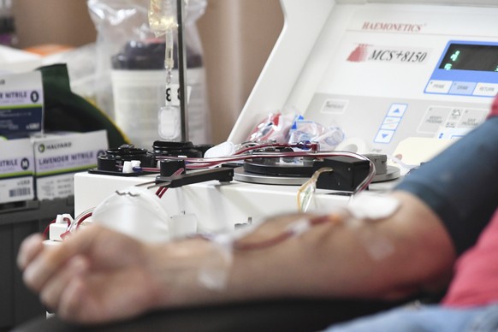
What's the camera's distance to the cardboard box at pixel 64,161? A rough figure will do. Answer in a sentence.
Answer:
From the lens, the cardboard box at pixel 64,161 is about 7 ft away.
How far does pixel 251,192 lie from the point of view of this shot? A rough figure will do. Answer in a sentence.
Answer:
The range from the camera to pixel 251,192 is 5 ft.
Please estimate how far the cardboard box at pixel 64,161 lies from pixel 394,102. A rough figure will do. Answer in a sentence.
Answer:
In the real scene, the cardboard box at pixel 64,161 and pixel 394,102 are separated by 2 ft, point to point.
